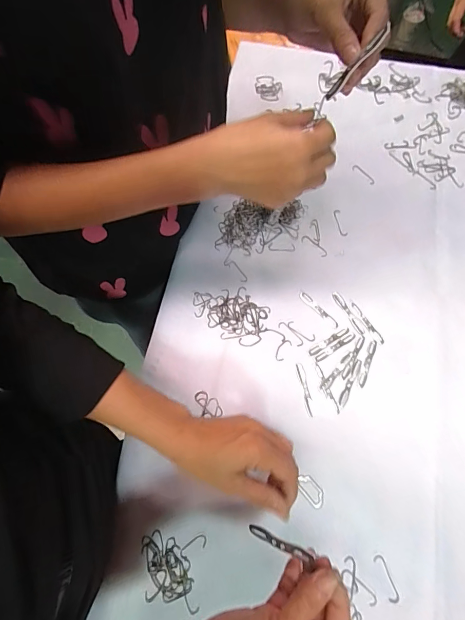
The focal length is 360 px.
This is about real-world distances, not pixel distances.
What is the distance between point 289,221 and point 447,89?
447 millimetres

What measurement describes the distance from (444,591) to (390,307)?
334mm

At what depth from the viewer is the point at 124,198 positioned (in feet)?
1.053

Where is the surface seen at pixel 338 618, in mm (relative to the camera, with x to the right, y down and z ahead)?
(77, 223, 263)

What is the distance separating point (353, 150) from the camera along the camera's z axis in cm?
63.8

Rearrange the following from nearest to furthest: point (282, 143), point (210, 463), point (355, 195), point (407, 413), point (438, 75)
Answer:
point (282, 143) → point (210, 463) → point (407, 413) → point (355, 195) → point (438, 75)

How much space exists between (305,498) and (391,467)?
114mm

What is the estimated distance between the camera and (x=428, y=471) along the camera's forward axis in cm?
44.4

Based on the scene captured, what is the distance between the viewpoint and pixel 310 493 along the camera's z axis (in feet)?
1.427

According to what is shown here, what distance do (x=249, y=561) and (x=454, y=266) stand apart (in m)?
0.495

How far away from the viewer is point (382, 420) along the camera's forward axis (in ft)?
1.534

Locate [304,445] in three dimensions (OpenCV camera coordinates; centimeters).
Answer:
(8.9, 16.9, 45.5)

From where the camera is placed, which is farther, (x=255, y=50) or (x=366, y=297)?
(x=255, y=50)

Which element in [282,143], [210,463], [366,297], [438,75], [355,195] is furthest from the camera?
[438,75]

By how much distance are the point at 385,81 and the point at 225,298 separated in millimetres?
555

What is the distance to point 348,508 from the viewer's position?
431 millimetres

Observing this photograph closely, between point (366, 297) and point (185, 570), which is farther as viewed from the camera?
point (366, 297)

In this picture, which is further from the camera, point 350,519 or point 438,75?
point 438,75

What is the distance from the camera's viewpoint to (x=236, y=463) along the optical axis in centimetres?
30.9

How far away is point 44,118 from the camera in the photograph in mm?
318

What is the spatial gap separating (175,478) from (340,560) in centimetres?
20.8

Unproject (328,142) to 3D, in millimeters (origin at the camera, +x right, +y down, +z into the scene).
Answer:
(83, -145, 316)

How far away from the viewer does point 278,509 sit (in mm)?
316
